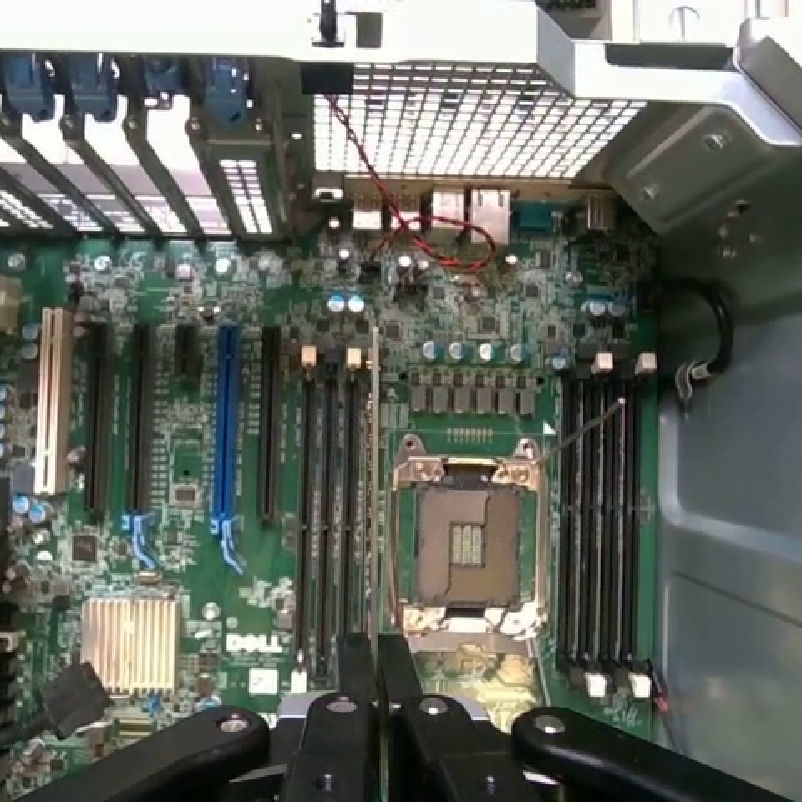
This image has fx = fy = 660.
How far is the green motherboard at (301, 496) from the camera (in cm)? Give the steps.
Real size ≈ 30.5 cm
Edges: (16, 518), (654, 470)
Size in the image = √((654 − 16)² + (518 − 470)²) = 640 px
Distance from the camera = focal length × real size / size in the image = 660 × 30.5 / 640 = 31.5 cm
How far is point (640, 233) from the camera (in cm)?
32.0
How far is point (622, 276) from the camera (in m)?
0.32
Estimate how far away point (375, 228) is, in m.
0.30
